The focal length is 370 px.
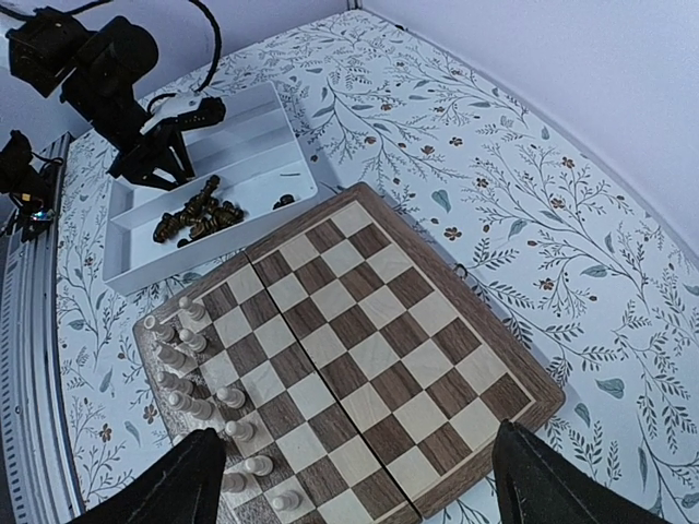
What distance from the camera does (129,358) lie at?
33.7 centimetres

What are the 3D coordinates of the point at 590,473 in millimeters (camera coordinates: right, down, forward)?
(197, 176, 228)

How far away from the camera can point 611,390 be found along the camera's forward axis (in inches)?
10.23

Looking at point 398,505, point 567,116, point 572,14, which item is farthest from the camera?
point 567,116

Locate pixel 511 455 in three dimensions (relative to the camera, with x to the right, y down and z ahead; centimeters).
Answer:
(4.4, 5.3, 8.5)

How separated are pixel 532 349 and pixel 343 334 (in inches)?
6.52

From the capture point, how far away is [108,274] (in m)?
0.37

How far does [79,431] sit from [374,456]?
0.32m

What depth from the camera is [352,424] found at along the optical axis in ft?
0.85

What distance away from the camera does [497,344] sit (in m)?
0.28

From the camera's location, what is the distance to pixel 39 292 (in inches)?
15.93

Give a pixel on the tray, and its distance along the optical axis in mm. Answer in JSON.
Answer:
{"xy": [257, 131], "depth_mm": 483}

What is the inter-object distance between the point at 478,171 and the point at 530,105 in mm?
176

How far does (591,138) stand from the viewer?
0.41m

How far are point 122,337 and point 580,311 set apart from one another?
0.47 m

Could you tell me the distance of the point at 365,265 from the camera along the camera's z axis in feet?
1.09

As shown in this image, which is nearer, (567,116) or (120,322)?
(120,322)

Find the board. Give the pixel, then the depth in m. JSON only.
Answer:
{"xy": [371, 317], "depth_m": 0.305}

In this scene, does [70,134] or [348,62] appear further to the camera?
[70,134]
